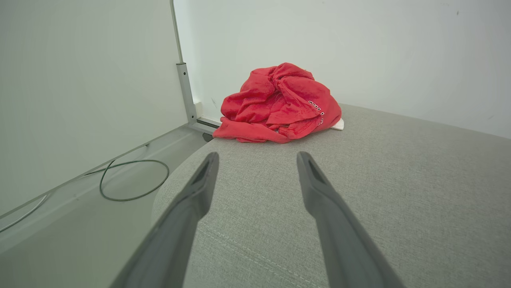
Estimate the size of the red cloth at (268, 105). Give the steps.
Real span ≈ 21.5 cm
Opposite edges: (224, 116), (329, 92)
Apparent span = √((329 - 224)² + (116 - 92)²) = 108 px
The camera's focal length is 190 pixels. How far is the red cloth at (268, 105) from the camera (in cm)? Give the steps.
Depth = focal length × real span / apparent span = 190 × 21.5 / 108 = 37.8 cm
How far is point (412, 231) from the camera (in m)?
0.21
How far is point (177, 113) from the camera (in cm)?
94.4
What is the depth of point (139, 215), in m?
0.64
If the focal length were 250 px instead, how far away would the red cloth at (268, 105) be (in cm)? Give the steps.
Depth = focal length × real span / apparent span = 250 × 21.5 / 108 = 49.8 cm
